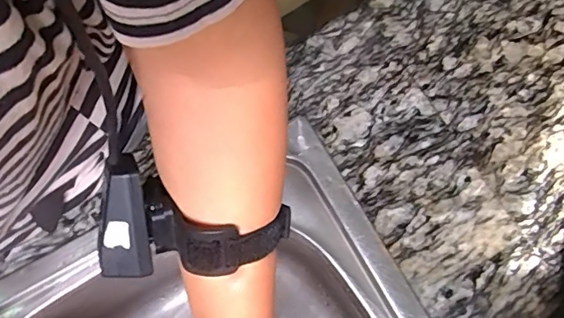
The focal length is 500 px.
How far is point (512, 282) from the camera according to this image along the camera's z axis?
37.7cm

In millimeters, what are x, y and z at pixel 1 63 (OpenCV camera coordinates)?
(-83, -28, 156)

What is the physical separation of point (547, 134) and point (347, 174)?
172 millimetres

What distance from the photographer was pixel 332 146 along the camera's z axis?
0.421m

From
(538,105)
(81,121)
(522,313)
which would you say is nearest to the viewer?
(81,121)

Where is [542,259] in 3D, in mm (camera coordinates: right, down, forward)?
(204, 79, 379)

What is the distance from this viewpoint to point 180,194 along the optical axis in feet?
0.974

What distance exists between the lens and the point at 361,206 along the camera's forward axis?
40.6 centimetres

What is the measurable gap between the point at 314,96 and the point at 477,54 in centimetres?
14.9

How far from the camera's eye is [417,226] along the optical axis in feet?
1.301

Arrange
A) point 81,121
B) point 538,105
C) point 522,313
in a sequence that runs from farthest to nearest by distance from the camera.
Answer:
point 538,105, point 522,313, point 81,121

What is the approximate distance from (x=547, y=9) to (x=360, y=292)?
0.303 metres

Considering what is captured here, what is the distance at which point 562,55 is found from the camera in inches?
16.74

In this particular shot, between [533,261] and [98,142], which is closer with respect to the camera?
[98,142]

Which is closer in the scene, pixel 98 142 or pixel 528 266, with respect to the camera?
pixel 98 142

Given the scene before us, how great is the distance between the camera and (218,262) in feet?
0.952

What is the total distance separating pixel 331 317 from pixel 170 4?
15.77 inches

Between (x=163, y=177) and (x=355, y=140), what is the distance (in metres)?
0.182

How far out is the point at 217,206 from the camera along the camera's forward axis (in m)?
0.289

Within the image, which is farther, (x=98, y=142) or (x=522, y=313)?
(x=522, y=313)

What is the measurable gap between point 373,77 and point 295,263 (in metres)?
0.208

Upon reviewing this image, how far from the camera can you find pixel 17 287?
0.403 m

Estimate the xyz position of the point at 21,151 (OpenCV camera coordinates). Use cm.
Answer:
(-10.0, -0.3, 20.3)
